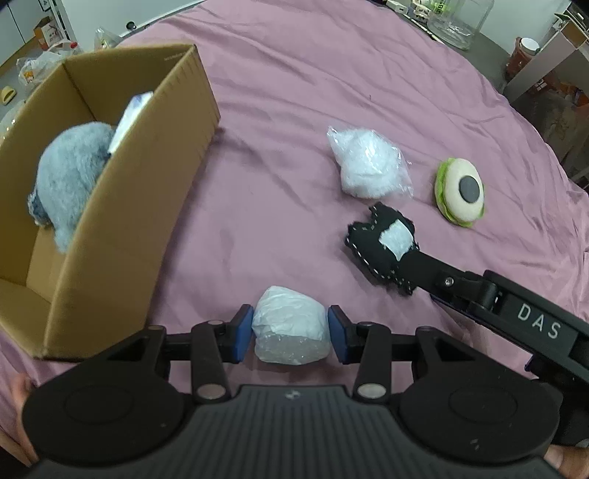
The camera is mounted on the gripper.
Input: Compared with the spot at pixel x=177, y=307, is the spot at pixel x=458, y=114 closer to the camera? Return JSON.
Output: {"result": false}
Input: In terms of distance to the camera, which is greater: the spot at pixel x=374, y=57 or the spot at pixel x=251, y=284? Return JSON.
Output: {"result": "spot at pixel x=374, y=57"}
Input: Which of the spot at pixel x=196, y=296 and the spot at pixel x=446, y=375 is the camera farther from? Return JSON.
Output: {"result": "spot at pixel x=196, y=296"}
